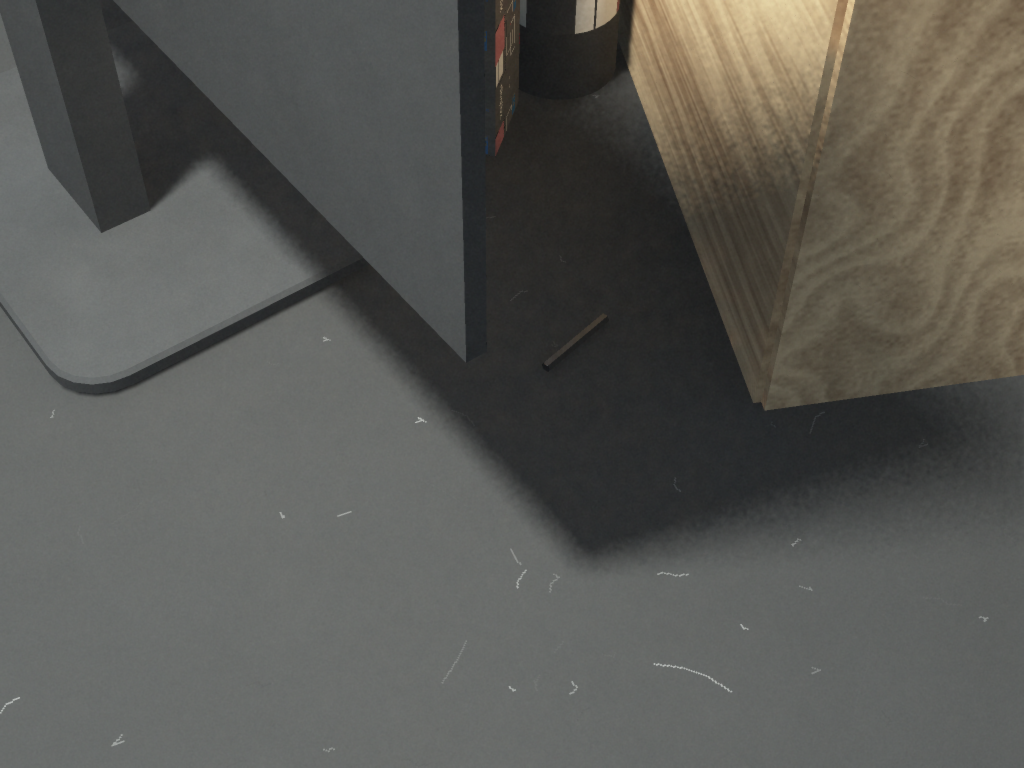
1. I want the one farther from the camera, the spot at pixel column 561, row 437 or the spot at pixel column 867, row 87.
the spot at pixel column 561, row 437
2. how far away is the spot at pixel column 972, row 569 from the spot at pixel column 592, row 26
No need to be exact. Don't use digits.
thirty-two centimetres
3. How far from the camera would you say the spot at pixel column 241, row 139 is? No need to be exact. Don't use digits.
seventy-one centimetres
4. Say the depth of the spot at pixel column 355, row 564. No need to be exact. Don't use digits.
fifty-six centimetres
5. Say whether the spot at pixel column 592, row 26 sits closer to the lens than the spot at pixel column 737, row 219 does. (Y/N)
N
